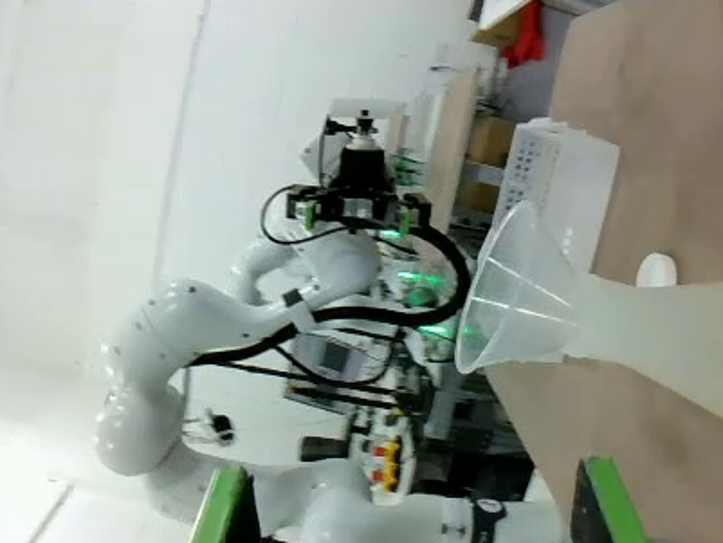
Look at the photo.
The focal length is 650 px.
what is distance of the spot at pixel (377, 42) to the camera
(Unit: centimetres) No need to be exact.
438 centimetres
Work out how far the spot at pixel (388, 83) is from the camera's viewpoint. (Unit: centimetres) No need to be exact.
446 centimetres
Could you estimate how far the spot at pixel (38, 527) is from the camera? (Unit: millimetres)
3210 millimetres
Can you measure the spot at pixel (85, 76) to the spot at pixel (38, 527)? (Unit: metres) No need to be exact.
3.07 metres
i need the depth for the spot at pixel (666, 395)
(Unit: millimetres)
514 millimetres
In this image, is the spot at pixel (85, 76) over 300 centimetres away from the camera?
Yes
